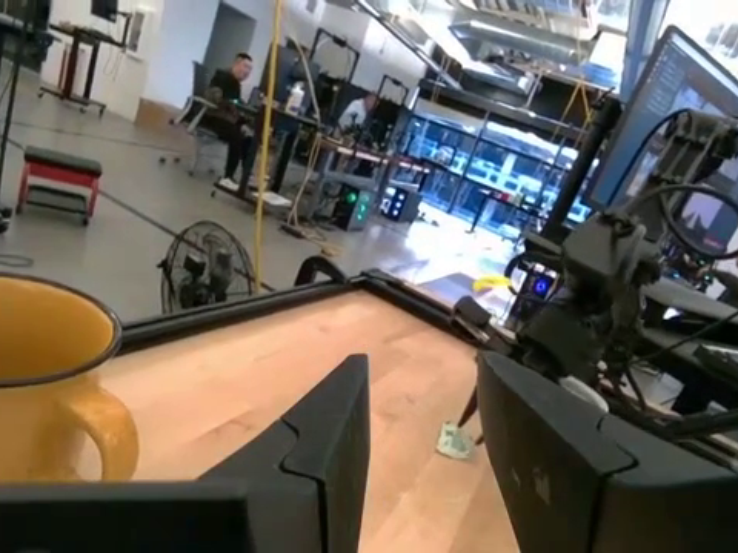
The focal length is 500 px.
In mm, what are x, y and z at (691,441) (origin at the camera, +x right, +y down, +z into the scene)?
(427, 219, 647)

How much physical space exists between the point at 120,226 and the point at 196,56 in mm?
3110

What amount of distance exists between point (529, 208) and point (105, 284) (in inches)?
147.66

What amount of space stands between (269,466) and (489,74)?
215.97 inches

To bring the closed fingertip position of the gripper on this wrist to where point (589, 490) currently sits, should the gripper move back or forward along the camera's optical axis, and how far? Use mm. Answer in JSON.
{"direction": "back", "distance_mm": 48}

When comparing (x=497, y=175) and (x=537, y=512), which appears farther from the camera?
(x=497, y=175)

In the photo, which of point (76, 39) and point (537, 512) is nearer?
point (537, 512)

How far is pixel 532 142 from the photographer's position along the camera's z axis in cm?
481.7

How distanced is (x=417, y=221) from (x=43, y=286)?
16.458ft

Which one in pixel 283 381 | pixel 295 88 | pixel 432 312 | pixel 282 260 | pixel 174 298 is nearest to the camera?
pixel 283 381

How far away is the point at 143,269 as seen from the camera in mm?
2684

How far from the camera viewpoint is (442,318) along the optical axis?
0.78 m

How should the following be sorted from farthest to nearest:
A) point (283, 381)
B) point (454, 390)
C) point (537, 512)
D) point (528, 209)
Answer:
point (528, 209), point (454, 390), point (283, 381), point (537, 512)

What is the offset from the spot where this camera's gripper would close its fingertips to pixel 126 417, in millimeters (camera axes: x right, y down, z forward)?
(-129, 49, 133)

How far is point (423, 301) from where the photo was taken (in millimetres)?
823

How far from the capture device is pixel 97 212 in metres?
3.25

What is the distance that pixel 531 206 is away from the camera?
477.1cm

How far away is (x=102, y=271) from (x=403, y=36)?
3827 millimetres

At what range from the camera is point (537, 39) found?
4729 millimetres

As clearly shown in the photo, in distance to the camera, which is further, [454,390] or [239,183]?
[239,183]

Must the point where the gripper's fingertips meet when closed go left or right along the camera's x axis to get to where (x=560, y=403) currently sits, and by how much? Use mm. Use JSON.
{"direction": "right", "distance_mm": 19}

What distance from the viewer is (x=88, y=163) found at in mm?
2910

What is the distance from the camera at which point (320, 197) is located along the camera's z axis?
4.54 metres

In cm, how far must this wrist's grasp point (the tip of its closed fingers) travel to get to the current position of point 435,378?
50.0

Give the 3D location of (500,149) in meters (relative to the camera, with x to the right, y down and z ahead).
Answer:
(1.276, -1.231, 4.822)

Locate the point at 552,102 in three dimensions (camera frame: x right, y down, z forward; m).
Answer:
(1.782, -1.692, 4.803)

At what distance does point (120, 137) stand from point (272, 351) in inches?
217.79
